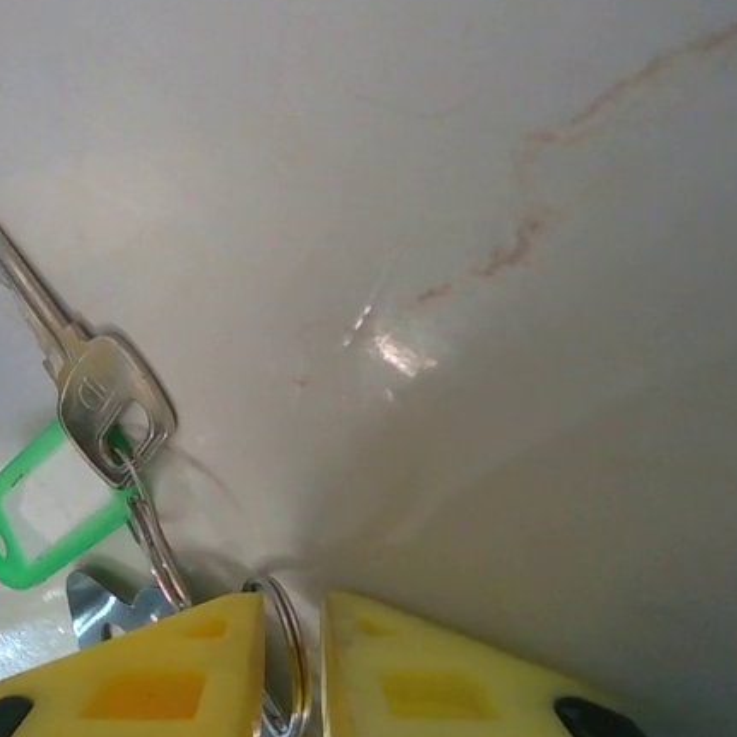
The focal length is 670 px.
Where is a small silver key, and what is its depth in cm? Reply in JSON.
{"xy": [103, 375], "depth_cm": 10.6}
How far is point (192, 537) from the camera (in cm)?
11.1
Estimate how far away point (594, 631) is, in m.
0.07
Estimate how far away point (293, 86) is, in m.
0.07
